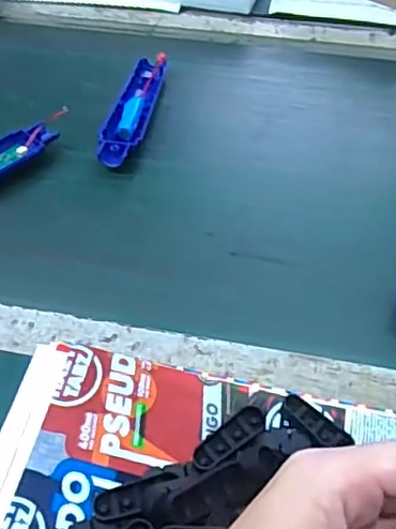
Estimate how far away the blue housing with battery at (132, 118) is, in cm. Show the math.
Edge pixels: (165, 53), (103, 166)
Actual size: about 12.4 cm
Apparent size = sqrt((165 - 103)^2 + (166 - 53)^2) = 129 px
Focal length: about 630 px
Distance = focal length * actual size / apparent size = 630 * 12.4 / 129 = 60.6 cm
